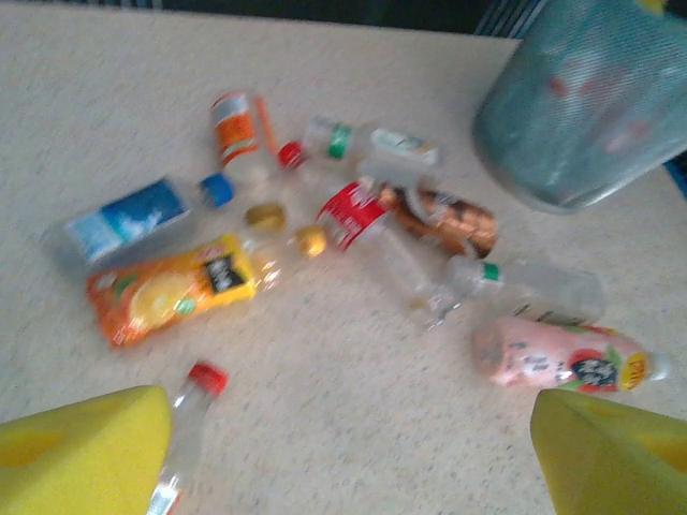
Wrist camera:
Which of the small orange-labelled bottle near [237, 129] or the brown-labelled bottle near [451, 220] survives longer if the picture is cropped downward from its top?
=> the brown-labelled bottle
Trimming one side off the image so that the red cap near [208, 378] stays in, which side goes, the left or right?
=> right
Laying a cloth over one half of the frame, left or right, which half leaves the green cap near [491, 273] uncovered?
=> left
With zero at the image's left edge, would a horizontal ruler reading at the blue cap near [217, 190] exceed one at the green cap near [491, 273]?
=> no
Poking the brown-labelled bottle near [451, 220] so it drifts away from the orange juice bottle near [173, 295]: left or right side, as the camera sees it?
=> left
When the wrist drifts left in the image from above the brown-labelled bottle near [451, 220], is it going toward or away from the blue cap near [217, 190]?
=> toward
